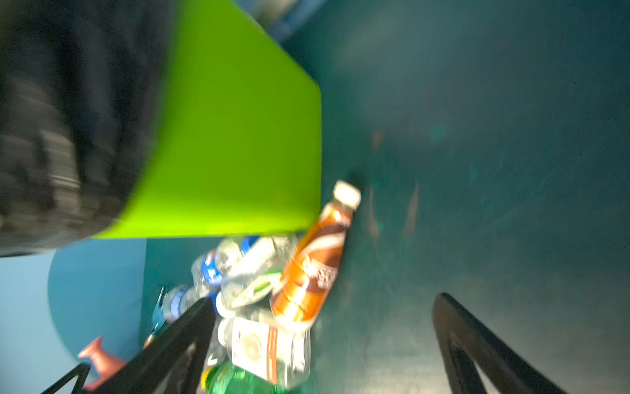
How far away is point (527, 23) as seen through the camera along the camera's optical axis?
0.205 metres

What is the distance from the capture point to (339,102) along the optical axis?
32.8 centimetres

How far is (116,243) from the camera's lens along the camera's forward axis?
0.709 metres

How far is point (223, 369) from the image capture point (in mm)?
317

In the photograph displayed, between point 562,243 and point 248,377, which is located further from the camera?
point 248,377

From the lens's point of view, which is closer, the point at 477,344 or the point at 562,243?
the point at 477,344

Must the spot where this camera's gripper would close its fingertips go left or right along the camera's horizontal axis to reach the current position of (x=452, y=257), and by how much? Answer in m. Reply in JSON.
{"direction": "right", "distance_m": 0.130}

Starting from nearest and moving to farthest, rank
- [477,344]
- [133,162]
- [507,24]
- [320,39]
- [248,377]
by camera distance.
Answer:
[477,344]
[133,162]
[507,24]
[248,377]
[320,39]

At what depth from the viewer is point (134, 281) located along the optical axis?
70.3cm

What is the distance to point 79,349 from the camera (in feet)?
1.872

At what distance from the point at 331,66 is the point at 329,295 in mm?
316

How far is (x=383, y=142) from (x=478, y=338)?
8.80 inches

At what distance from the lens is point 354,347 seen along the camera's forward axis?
25.1 cm

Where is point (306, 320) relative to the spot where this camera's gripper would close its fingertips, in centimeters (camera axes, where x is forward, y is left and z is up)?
(15.0, 1.0, -9.3)

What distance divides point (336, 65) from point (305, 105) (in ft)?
0.291

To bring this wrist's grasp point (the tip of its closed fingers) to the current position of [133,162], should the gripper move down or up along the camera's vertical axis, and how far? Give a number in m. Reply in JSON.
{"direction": "up", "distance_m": 0.063}

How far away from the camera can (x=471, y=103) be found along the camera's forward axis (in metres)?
0.222

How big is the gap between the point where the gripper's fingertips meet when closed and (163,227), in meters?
0.141

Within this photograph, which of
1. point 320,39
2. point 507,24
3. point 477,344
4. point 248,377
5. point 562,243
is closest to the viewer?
point 477,344

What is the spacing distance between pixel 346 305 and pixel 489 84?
10.53 inches

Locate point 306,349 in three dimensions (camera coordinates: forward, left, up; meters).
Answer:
(0.270, 0.012, -0.190)

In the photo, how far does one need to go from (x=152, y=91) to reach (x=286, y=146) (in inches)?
5.61

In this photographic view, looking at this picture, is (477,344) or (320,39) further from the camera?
(320,39)

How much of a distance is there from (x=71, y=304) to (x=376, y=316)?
0.818 m

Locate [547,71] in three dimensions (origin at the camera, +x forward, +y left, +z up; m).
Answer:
(0.190, -0.200, 0.090)

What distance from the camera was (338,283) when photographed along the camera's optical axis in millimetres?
278

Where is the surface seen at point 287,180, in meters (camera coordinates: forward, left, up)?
(0.267, 0.035, 0.003)
